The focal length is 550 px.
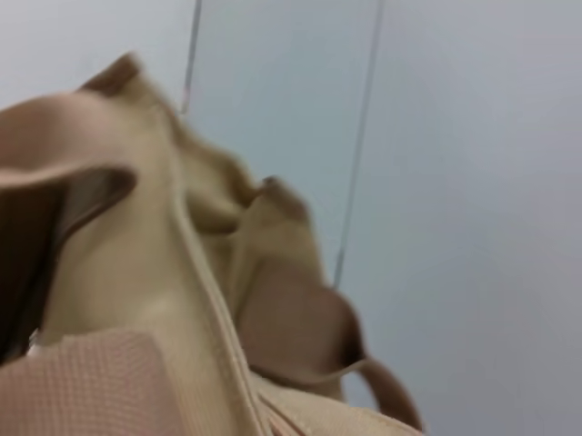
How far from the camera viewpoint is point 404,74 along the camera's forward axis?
0.645 m

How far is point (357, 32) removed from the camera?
69.7cm

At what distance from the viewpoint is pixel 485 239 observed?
566 millimetres

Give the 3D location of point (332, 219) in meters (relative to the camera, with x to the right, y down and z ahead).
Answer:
(0.045, 0.000, 0.704)

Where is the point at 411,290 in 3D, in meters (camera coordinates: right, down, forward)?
(0.128, 0.080, 0.619)

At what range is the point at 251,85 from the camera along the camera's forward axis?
0.839 meters

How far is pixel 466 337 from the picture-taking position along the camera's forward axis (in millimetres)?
573

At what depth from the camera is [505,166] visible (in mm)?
557

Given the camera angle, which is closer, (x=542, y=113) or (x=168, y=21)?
(x=542, y=113)

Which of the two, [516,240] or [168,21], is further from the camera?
[168,21]

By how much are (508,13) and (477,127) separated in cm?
11.7

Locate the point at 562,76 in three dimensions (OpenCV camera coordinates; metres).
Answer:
(0.250, -0.135, 0.525)

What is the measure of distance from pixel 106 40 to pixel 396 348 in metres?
0.631

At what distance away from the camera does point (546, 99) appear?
0.534 meters

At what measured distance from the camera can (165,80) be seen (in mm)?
920

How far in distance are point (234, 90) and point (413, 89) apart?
333 millimetres

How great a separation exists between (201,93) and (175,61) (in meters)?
0.068

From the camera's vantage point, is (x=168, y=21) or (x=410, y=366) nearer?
(x=410, y=366)

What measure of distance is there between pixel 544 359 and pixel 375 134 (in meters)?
0.309

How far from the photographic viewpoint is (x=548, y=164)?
20.83 inches

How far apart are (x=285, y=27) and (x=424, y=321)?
17.93 inches
